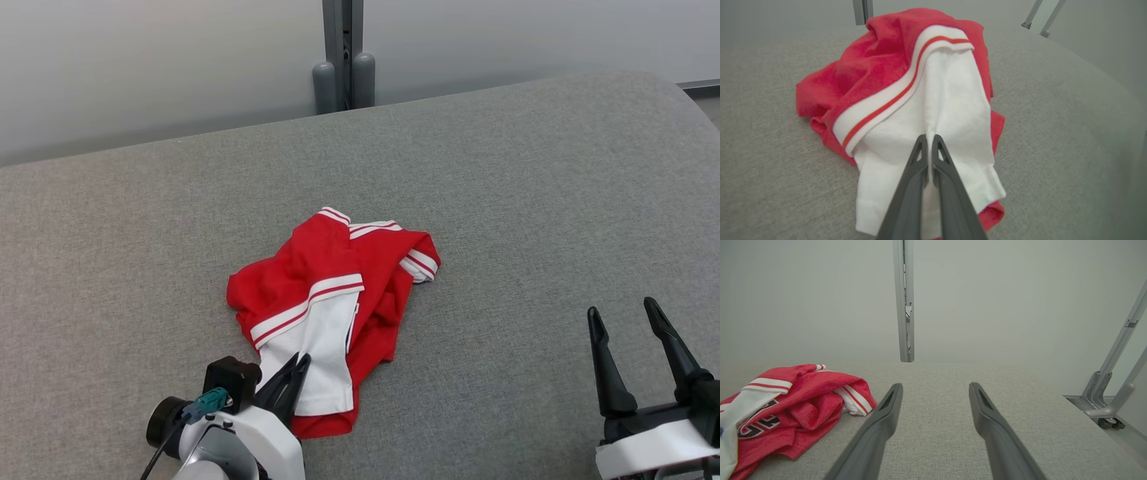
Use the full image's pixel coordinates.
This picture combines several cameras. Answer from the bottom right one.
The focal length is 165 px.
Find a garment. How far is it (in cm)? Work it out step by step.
Location: (809, 396)
Opposite edges: (759, 375), (805, 450)
Size in the image = sqrt((805 - 759)^2 + (450 - 375)^2) = 88 px
True size: about 11.3 cm
Depth = focal length * true size / size in the image = 165 * 11.3 / 88 = 21.2 cm
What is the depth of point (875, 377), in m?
0.381
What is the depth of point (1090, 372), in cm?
82.2
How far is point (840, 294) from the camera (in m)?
0.645
